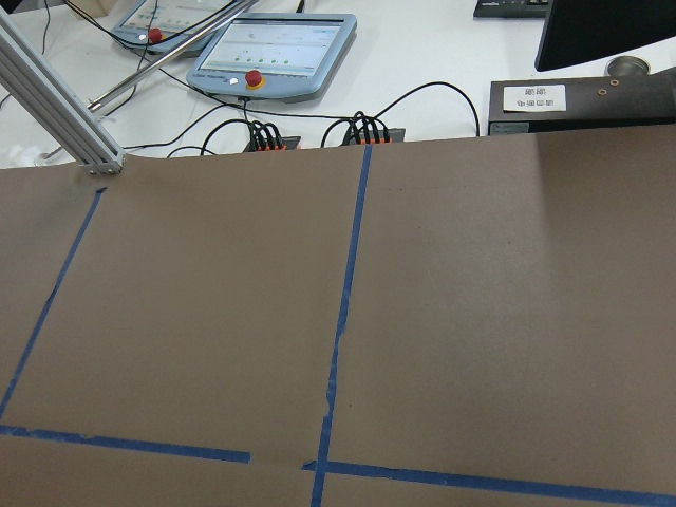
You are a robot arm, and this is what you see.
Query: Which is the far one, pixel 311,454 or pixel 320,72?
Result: Pixel 320,72.
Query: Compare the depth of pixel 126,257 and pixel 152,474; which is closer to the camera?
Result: Pixel 152,474.
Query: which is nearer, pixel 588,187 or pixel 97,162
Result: Pixel 588,187.
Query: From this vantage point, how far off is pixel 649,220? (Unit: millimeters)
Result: 506 mm.
